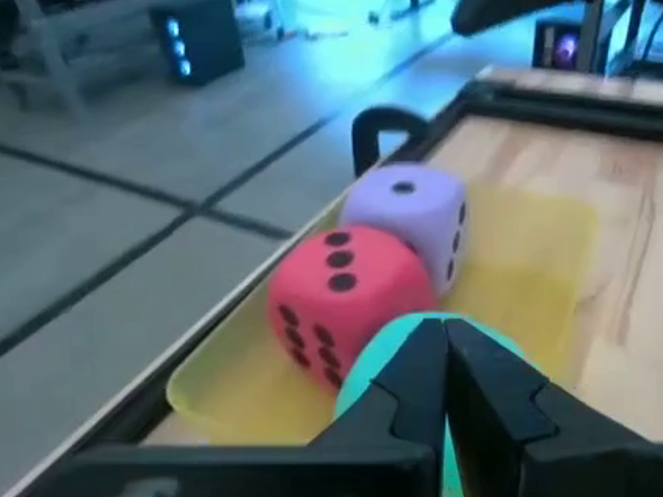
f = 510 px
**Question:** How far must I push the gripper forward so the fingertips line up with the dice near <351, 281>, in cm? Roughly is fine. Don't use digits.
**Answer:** Seventeen centimetres

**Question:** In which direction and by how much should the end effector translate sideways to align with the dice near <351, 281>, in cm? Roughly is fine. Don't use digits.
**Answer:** Left four centimetres

